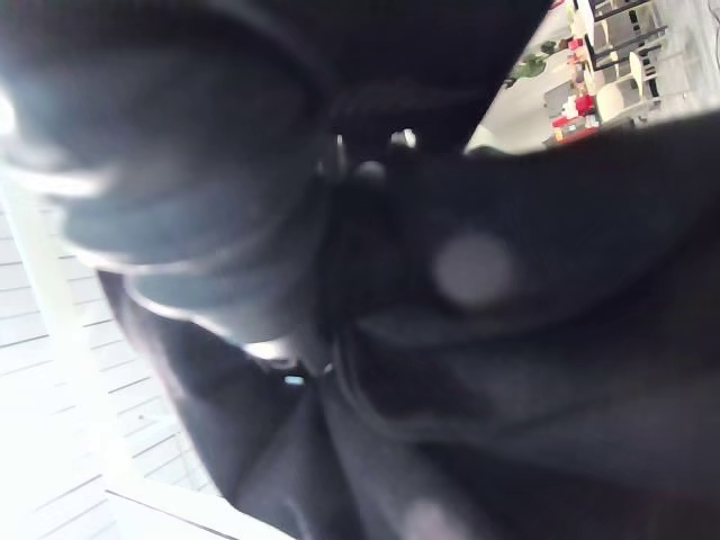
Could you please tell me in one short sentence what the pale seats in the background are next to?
The pale seats are next to a table.

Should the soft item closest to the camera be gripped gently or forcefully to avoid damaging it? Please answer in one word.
Gently

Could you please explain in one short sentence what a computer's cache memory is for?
Cache memory keeps frequently used data close to the processor so it can be accessed faster.

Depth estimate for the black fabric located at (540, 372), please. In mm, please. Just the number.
59

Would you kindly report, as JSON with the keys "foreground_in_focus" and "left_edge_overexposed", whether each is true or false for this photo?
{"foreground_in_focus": false, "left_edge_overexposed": true}

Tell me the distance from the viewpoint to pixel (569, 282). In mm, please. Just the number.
60

